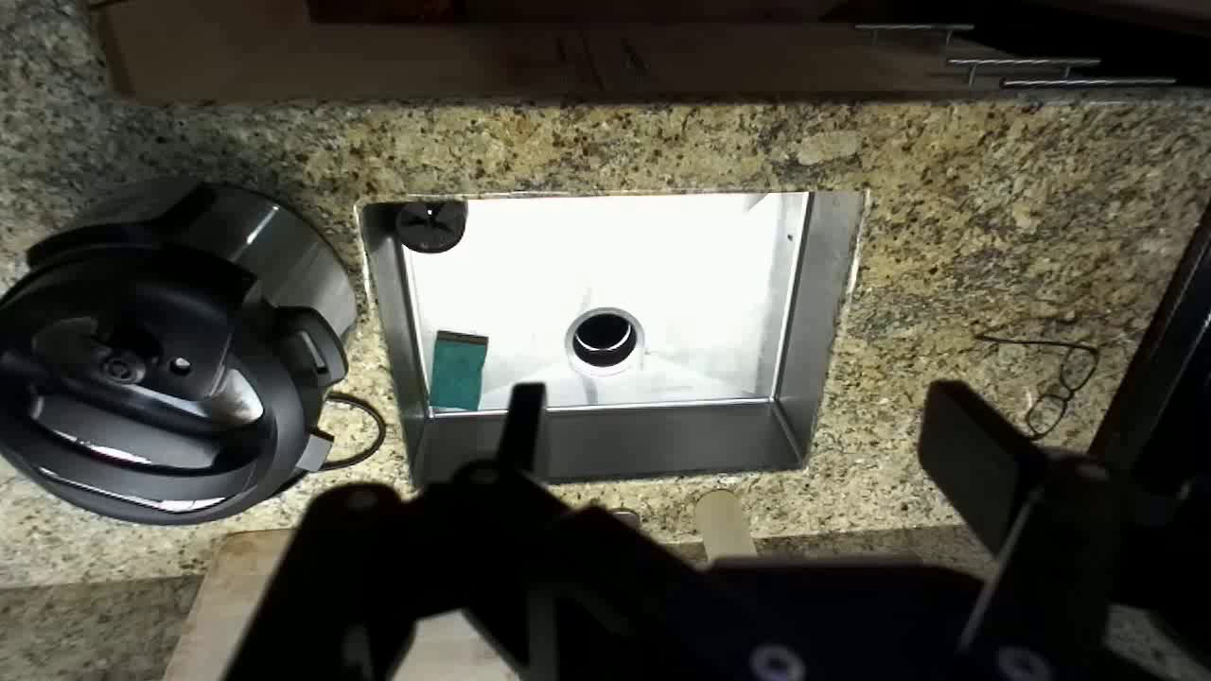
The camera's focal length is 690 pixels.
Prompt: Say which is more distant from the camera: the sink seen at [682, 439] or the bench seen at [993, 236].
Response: sink

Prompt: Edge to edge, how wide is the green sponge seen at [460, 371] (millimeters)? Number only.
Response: 66

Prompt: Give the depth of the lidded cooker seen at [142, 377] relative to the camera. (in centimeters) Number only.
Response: 44.0

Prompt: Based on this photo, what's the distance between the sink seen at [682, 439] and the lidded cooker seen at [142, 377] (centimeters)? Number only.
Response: 68.0

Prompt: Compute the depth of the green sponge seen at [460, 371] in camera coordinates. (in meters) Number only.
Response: 0.919

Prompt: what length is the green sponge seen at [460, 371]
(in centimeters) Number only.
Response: 11.0

